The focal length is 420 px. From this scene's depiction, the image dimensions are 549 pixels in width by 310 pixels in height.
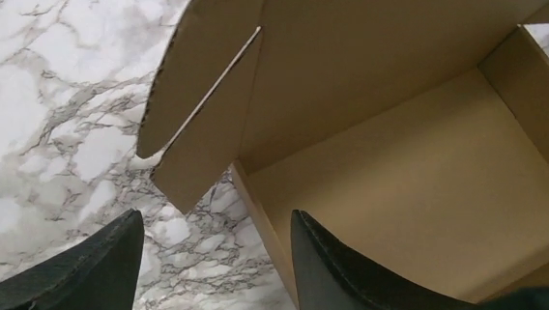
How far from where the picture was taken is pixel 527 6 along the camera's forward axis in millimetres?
304

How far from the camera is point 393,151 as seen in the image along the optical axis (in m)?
0.380

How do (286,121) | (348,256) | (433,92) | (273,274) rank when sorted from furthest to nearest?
(433,92)
(273,274)
(286,121)
(348,256)

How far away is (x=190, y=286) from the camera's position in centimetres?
33.1

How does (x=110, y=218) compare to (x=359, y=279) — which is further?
(x=110, y=218)

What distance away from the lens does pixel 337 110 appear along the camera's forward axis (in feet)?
1.028

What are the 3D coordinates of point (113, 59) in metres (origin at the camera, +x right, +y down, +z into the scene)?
(-0.153, -0.090, 0.386)

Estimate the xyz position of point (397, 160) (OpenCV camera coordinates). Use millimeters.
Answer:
(107, 5, 378)

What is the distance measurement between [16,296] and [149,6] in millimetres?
385

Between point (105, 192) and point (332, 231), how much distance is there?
0.643 feet

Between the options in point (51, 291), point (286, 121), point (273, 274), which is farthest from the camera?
point (273, 274)

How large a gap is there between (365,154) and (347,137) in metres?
0.021

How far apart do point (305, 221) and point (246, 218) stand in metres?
0.225

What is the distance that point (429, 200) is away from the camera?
370 millimetres

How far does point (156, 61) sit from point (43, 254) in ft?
0.649

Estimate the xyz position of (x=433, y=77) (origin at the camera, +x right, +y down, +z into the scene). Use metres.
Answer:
(0.131, -0.064, 0.362)

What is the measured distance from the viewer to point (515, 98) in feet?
1.281

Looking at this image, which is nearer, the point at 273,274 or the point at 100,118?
the point at 273,274

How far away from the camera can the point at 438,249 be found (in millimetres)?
358

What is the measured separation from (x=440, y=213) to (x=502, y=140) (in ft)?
0.303

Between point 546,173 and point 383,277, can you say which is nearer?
point 383,277

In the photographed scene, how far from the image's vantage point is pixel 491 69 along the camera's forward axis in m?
0.397

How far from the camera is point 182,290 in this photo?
0.329m
